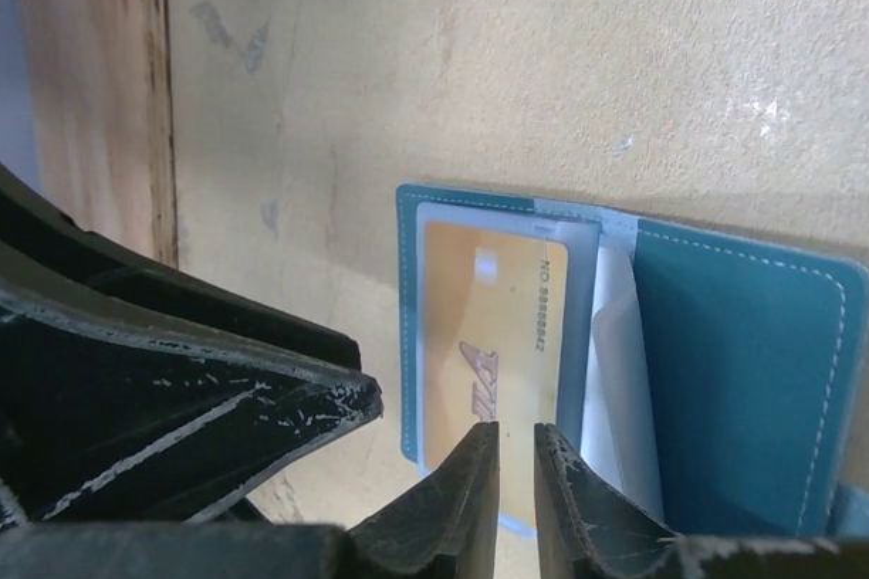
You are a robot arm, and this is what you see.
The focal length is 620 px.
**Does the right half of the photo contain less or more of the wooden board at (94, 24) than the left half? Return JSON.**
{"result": "less"}

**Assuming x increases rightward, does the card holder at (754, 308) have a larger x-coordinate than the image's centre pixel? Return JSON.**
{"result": "yes"}

